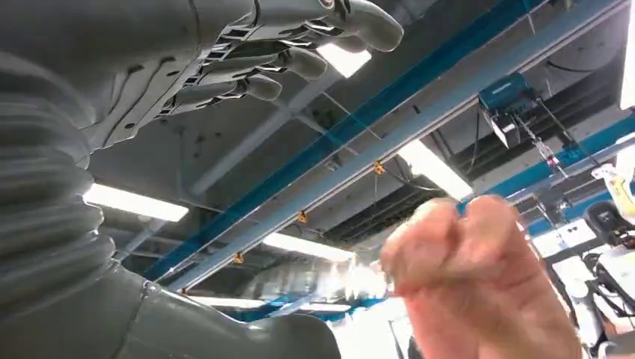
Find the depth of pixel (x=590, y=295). 1.52 m.
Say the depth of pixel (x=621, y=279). 1.45 m.
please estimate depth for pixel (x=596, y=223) 1.68 m.
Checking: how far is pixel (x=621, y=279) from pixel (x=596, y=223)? 0.34 m.
